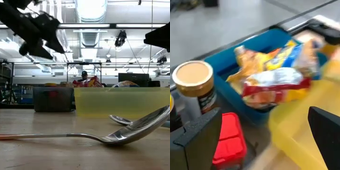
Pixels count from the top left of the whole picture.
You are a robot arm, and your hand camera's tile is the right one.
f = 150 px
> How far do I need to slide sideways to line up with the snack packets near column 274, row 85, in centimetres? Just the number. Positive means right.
+2.4
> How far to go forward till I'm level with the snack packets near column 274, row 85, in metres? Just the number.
0.126
